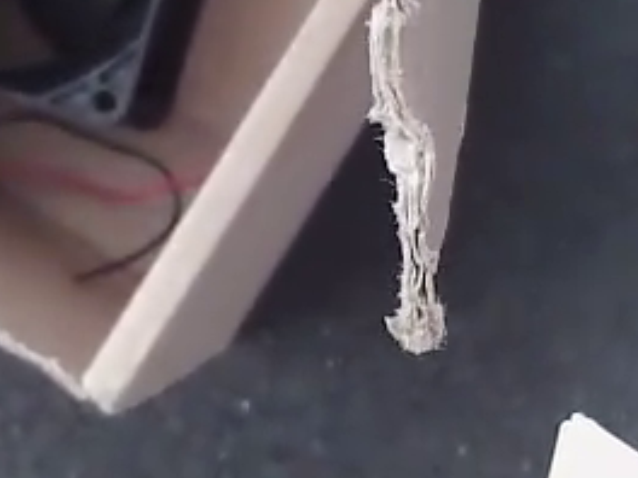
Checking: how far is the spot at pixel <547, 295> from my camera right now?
0.269 m

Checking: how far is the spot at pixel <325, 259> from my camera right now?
0.275 m

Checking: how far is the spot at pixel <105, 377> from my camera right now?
0.190 m

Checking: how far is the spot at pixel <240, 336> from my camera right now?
0.278 m

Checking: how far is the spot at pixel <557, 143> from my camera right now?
0.268 m

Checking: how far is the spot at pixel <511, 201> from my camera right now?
0.270 m

